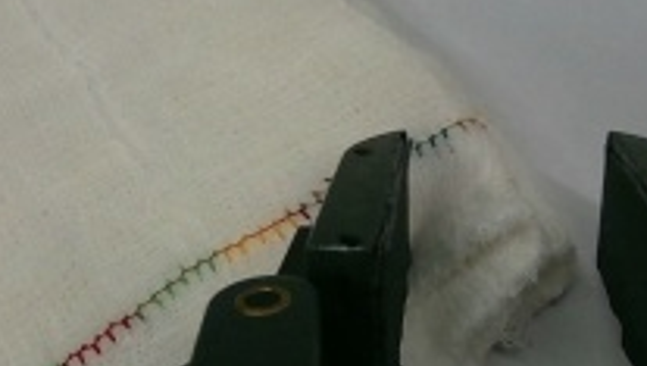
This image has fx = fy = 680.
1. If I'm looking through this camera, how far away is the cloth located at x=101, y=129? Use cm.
Approximately 12.6 cm.
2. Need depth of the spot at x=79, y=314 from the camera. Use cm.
Somewhere near 10.3 cm.
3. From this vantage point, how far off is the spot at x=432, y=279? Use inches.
Around 3.5 in.
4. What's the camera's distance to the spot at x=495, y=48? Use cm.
The spot at x=495, y=48 sits about 13.5 cm away.
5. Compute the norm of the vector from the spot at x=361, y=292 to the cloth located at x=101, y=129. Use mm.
About 74 mm apart.
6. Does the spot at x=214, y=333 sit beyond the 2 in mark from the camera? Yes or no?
yes
